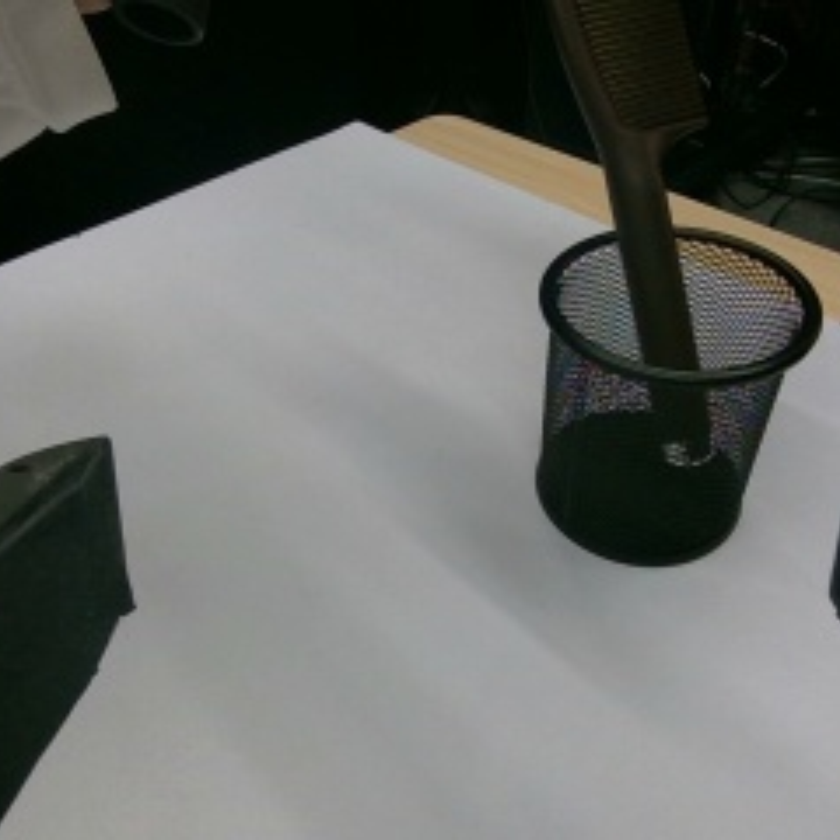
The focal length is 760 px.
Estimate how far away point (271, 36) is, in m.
0.980
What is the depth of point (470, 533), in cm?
30.9
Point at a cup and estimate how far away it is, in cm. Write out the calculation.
Position in the image: (642, 477)
Edges: (549, 395), (773, 399)
Size in pixels = √((773 − 549)² + (399 − 395)²) = 224 px
True size ≈ 7.2 cm
Depth = focal length × true size / size in pixels = 760 × 7.2 / 224 = 24.4 cm
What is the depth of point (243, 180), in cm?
55.1
